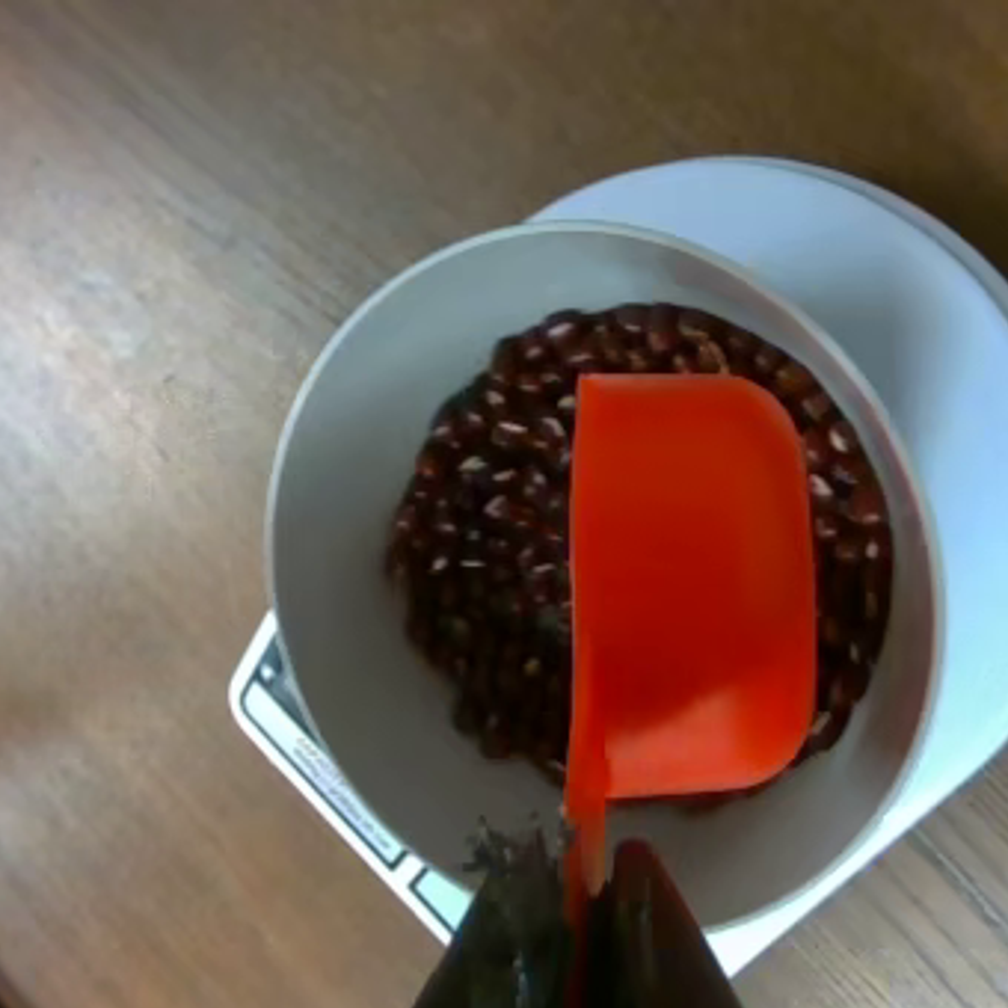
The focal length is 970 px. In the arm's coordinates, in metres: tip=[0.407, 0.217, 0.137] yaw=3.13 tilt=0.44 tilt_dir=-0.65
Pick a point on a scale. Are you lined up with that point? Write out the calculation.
Scale: pixel (1006, 478)
Going straight down, the gripper lands at: (813, 582)
Gap right in the picture ≈ 0.039 m
Gap up in the picture ≈ 0.030 m
Picture right, in the arm's axes = (cos(yaw), sin(yaw)) = (cos(3.13), sin(3.13)) = (-1.000, 0.012)
Picture up, in the arm's axes = (-sin(yaw), cos(yaw)) = (-0.012, -1.000)
Move = gap right × picture right + gap up × picture up = 0.039 × (-1.000, 0.012) + 0.030 × (-0.012, -1.000) = (-0.039, -0.030) m
Goal = tip + move = (0.407, 0.217) + (-0.039, -0.030) = (0.368, 0.187) m
Distance to move = √((-0.039)² + (-0.030)²) = 0.049 m
Lined up (within 0.02 m)? 0.049 ≥ 0.02, so no
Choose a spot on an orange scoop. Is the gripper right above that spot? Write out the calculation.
Orange scoop: pixel (692, 579)
Going straight down, the gripper lands at: (813, 582)
Gap right in the picture ≈ 0.002 m
Gap up in the picture ≈ 0.026 m
Picture right, in the arm's axes = (cos(yaw), sin(yaw)) = (cos(3.13), sin(3.13)) = (-1.000, 0.012)
Picture up, in the arm's axes = (-sin(yaw), cos(yaw)) = (-0.012, -1.000)
Move = gap right × picture right + gap up × picture up = 0.002 × (-1.000, 0.012) + 0.026 × (-0.012, -1.000) = (-0.002, -0.026) m
Goal = tip + move = (0.407, 0.217) + (-0.002, -0.026) = (0.405, 0.191) m
Distance to move = √((-0.002)² + (-0.026)²) = 0.026 m
Lined up (within 0.02 m)? 0.026 ≥ 0.02, so no
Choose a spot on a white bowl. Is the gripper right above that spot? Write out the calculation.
White bowl: pixel (345, 446)
Going straight down, the gripper lands at: (813, 582)
Gap right in the picture ≈ -0.080 m
Gap up in the picture ≈ 0.034 m
Picture right, in the arm's axes = (cos(yaw), sin(yaw)) = (cos(3.13), sin(3.13)) = (-1.000, 0.012)
Picture up, in the arm's axes = (-sin(yaw), cos(yaw)) = (-0.012, -1.000)
Move = gap right × picture right + gap up × picture up = -0.080 × (-1.000, 0.012) + 0.034 × (-0.012, -1.000) = (0.080, -0.035) m
Goal = tip + move = (0.407, 0.217) + (0.080, -0.035) = (0.487, 0.182) m
Distance to move = √(0.080² + (-0.035)²) = 0.087 m
Lined up (within 0.02 m)? 0.087 ≥ 0.02, so no
